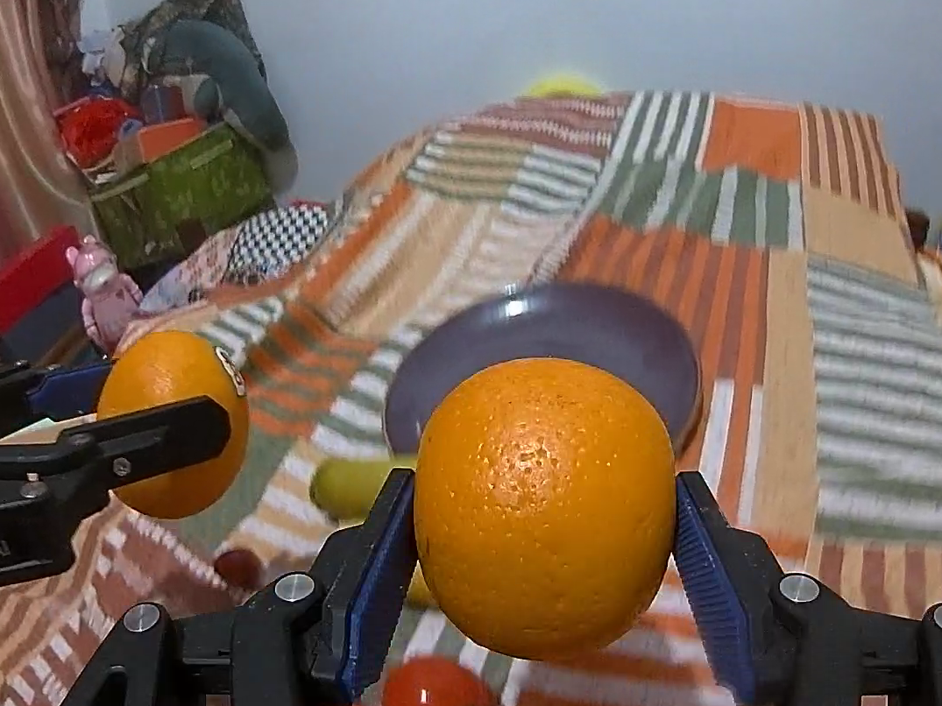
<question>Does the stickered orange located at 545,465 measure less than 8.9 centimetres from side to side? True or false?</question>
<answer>True.</answer>
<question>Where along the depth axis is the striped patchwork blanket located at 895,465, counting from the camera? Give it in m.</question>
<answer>Estimated at 0.249 metres.</answer>
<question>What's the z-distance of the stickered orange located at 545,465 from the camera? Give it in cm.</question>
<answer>The camera is 9.7 centimetres from the stickered orange located at 545,465.</answer>
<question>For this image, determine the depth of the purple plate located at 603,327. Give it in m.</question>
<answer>I'd estimate 0.362 metres.</answer>
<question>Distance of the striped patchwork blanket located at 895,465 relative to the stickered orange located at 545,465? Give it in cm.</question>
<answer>I'd say 25.2 centimetres.</answer>
